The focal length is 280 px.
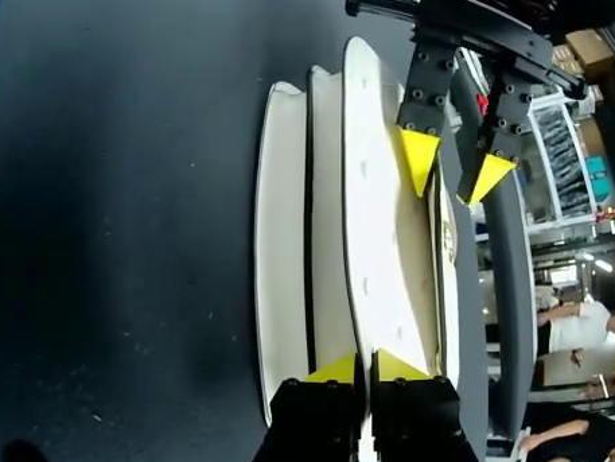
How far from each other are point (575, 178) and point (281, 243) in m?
2.747

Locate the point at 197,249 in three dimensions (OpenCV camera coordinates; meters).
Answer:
(-0.048, 0.007, 0.116)

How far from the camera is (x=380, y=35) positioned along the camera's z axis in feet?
1.017

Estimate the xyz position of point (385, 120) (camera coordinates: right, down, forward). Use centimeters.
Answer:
(4.0, -6.0, 14.1)

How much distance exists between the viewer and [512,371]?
71.9cm

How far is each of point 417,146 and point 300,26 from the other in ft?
0.502

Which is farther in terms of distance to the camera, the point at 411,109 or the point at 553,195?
the point at 553,195

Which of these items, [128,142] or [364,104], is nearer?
[128,142]

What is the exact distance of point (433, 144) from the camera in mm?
137

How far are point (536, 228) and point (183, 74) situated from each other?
8.728ft

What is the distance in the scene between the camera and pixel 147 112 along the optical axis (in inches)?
4.21

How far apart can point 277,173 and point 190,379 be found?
10.5cm

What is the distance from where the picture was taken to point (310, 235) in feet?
0.424

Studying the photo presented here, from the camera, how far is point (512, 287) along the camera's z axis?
0.746m

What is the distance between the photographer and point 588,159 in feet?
4.872

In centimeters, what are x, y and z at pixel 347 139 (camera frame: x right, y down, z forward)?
(1.5, -3.7, 11.1)

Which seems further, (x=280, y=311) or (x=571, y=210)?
(x=571, y=210)

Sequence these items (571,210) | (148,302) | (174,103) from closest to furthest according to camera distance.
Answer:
1. (148,302)
2. (174,103)
3. (571,210)

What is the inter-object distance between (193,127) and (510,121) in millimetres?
169

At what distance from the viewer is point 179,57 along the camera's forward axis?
120 mm

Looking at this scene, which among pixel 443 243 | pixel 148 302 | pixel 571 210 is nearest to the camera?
pixel 148 302

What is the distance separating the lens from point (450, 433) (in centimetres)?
5.3

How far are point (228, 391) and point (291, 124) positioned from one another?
0.139 meters
